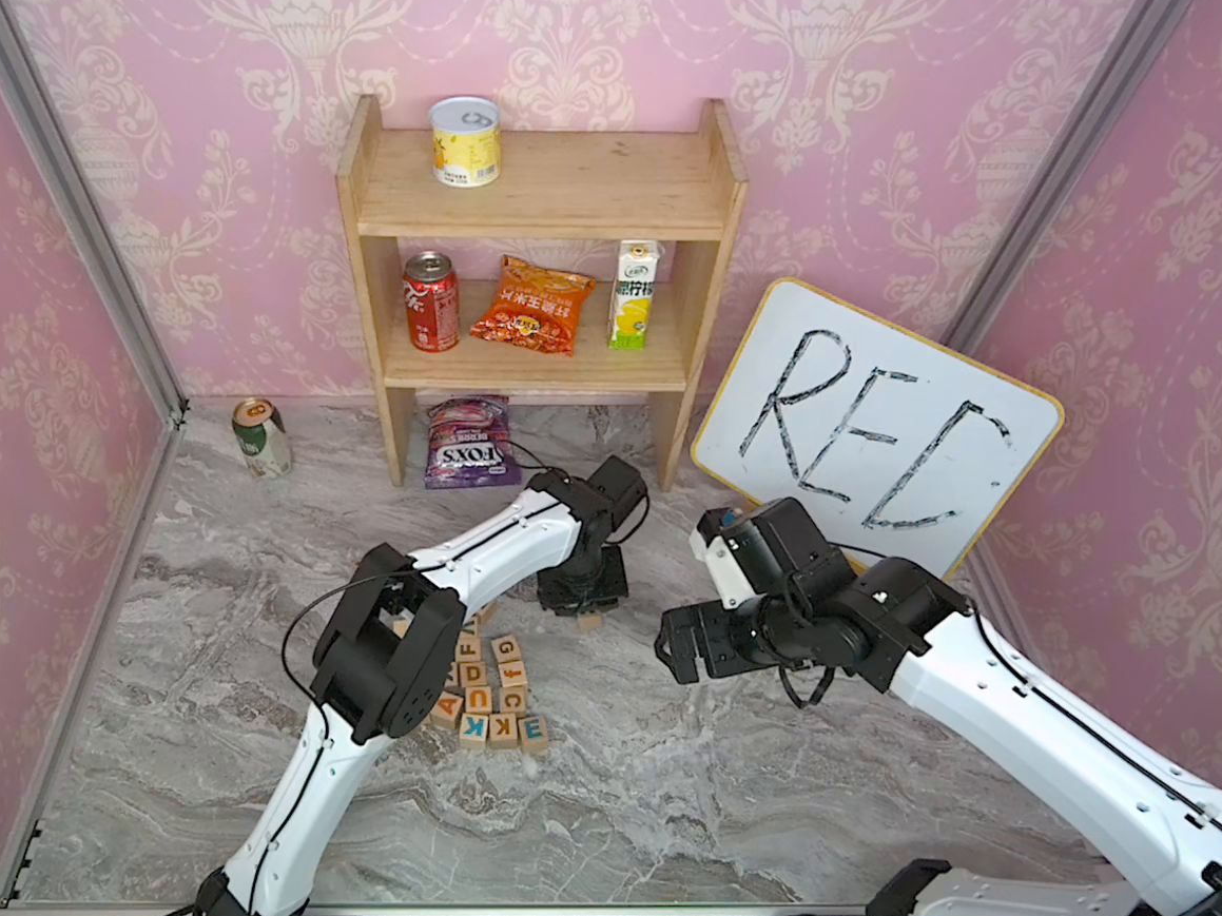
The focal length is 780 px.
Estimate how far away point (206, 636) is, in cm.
97.4
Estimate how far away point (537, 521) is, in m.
0.702
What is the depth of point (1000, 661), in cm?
49.1
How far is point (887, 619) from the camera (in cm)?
52.0
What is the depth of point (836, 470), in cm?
95.9
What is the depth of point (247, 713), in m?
0.916
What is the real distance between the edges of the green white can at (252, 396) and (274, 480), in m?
0.121
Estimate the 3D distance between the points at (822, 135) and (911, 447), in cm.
38.2
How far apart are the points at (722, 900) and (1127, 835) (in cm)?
44.9
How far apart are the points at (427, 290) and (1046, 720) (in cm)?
70.6
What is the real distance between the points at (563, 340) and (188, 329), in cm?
57.8
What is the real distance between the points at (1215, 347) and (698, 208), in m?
0.516
